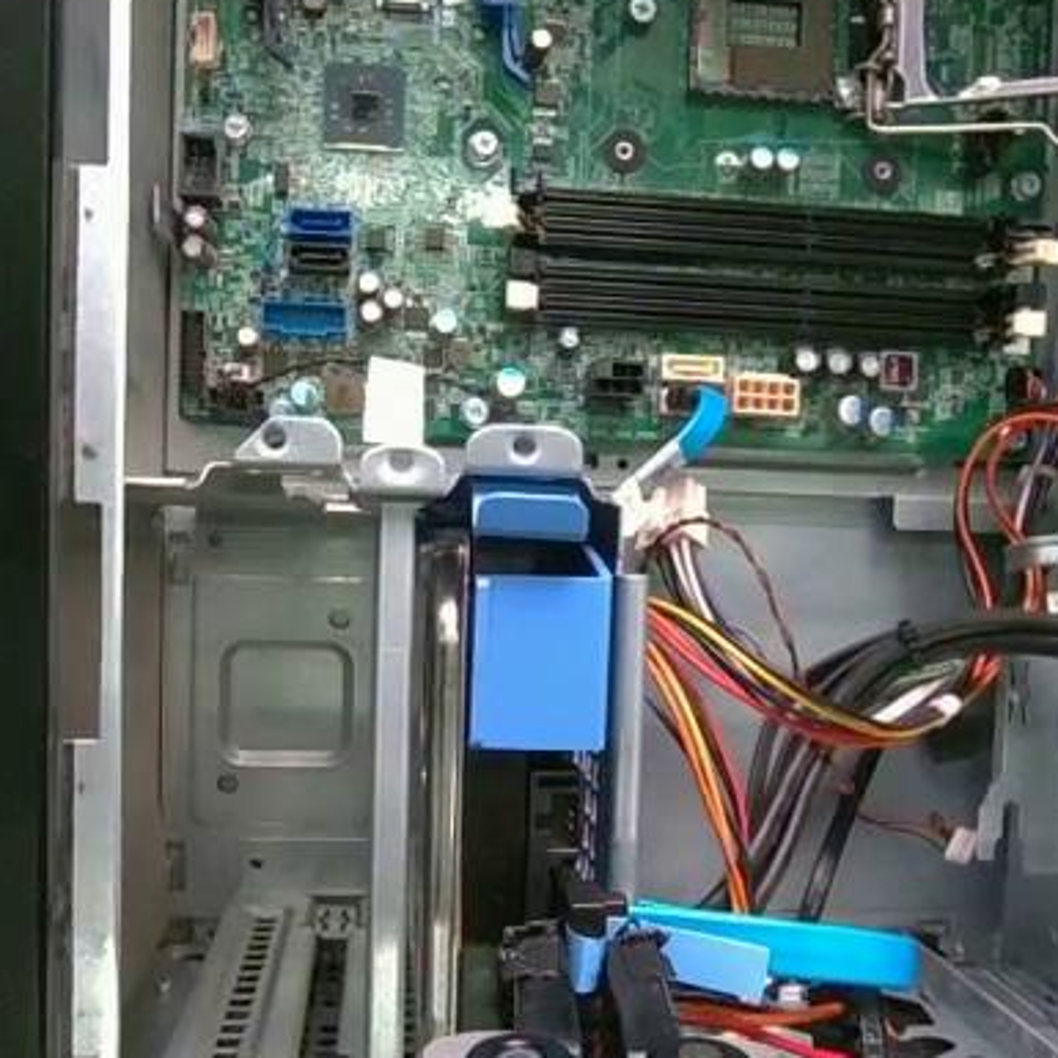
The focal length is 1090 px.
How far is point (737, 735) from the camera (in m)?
0.317
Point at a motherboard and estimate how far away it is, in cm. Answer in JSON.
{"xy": [553, 163], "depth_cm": 29.9}
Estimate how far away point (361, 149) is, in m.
0.292
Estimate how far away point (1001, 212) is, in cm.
31.4
